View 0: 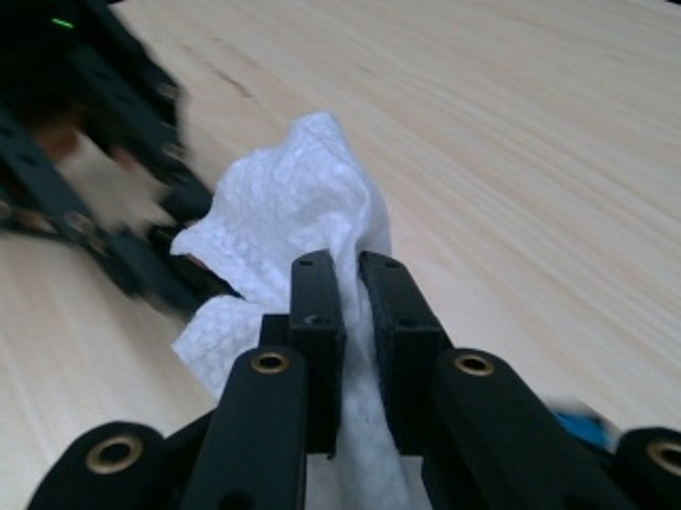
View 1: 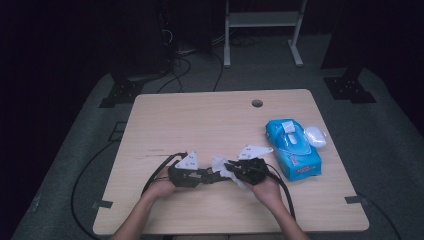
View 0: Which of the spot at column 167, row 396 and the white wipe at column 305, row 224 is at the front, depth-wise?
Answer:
Of the spot at column 167, row 396 and the white wipe at column 305, row 224, the shallower in depth is the white wipe at column 305, row 224.
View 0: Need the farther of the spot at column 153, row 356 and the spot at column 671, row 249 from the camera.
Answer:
Of the spot at column 153, row 356 and the spot at column 671, row 249, the one farther from the camera is the spot at column 671, row 249.
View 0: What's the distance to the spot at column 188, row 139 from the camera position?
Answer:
Seen from the camera, the spot at column 188, row 139 lies at a depth of 27.1 centimetres.
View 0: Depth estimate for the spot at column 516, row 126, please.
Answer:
The spot at column 516, row 126 lies at roughly 28.5 centimetres from the camera.
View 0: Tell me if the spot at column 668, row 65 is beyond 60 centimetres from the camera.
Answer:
nope
